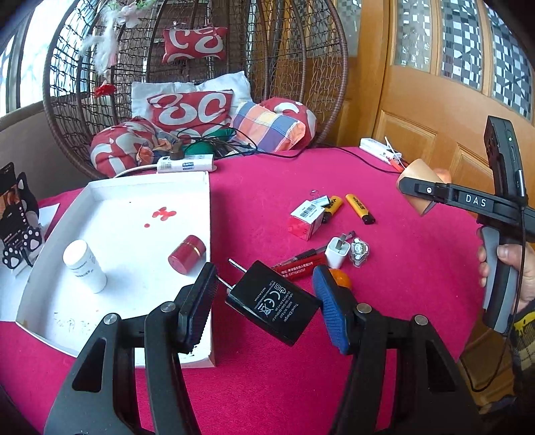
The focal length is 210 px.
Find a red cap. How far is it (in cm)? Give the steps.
Location: (187, 254)
Opposite edges: (178, 245), (197, 263)
Size in the image = √((197 - 178)² + (263 - 245)²) = 26 px
Real size ≈ 2.9 cm
Distance = focal length · real size / size in the image = 210 · 2.9 / 26 = 23.4 cm
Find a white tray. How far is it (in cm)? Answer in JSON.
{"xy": [133, 214], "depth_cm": 29.5}
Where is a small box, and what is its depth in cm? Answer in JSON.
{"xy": [306, 219], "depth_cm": 27.4}
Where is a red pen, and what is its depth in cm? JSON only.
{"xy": [297, 263], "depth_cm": 23.5}
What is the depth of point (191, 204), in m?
0.331
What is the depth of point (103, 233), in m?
0.251
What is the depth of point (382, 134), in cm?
63.9
